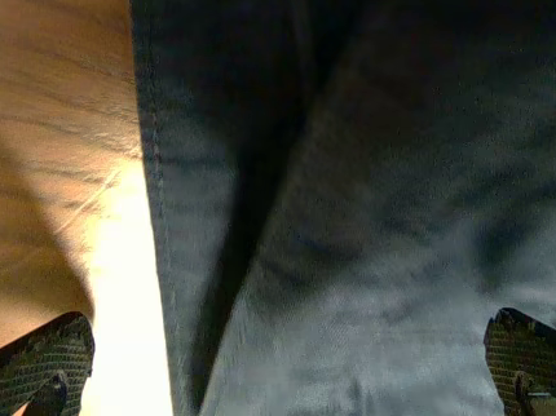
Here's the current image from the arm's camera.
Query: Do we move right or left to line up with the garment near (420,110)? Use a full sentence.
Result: Compared with the jaws, the garment near (420,110) is off to the right.
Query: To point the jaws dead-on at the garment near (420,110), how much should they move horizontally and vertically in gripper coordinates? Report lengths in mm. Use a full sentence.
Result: In the gripper's own frame, pointing the fingers straight at the garment near (420,110) calls for a shift of 32 mm right and 44 mm up.
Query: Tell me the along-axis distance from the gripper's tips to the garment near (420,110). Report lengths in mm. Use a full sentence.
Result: In the pointing direction, the distance still to close between the jaws and the garment near (420,110) is 26 mm.
